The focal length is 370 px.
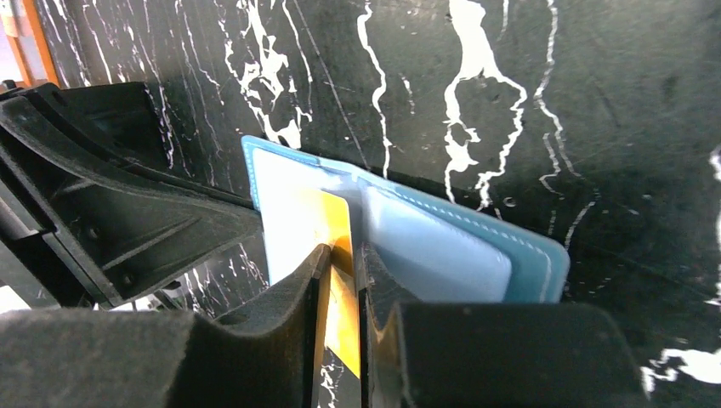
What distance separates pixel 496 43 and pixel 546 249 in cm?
5.8

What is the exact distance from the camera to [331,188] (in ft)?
0.510

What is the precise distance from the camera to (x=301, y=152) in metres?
0.170

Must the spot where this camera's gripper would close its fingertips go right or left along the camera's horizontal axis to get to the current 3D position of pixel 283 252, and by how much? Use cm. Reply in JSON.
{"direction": "left", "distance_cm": 3.3}

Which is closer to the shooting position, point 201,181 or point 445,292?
point 445,292

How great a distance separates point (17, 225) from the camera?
147 millimetres

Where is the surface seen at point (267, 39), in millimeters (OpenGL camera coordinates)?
(-41, 73, -160)

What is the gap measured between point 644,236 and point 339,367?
7.15 inches

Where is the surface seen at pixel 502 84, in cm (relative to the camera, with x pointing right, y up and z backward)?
(3.8, 3.3, -9.9)

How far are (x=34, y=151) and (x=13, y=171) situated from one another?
0.035 feet

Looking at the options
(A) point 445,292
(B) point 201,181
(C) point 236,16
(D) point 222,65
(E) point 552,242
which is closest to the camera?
(E) point 552,242

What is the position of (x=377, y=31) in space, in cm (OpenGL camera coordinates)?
(0.5, 5.8, -12.0)

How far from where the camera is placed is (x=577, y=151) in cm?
9.2

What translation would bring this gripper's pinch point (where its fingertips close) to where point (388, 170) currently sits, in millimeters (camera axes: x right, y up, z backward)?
(18, 32, 11)

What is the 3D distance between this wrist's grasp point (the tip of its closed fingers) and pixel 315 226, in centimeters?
2.2

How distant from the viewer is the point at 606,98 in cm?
8.4

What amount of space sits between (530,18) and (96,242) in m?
0.193

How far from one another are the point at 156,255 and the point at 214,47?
112 mm

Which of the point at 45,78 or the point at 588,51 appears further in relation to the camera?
the point at 45,78

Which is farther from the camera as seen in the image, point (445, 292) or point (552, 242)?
point (445, 292)

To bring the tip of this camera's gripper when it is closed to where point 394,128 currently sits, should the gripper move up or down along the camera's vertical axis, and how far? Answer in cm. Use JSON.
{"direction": "up", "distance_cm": 4.5}

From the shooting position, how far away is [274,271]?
0.214 metres

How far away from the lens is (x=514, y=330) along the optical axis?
33 mm

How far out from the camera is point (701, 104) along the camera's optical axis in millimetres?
74

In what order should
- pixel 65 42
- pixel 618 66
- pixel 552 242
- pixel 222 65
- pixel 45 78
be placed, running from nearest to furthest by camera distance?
pixel 618 66
pixel 552 242
pixel 222 65
pixel 65 42
pixel 45 78

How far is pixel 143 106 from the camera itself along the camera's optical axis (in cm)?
28.1

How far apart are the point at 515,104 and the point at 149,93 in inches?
10.97
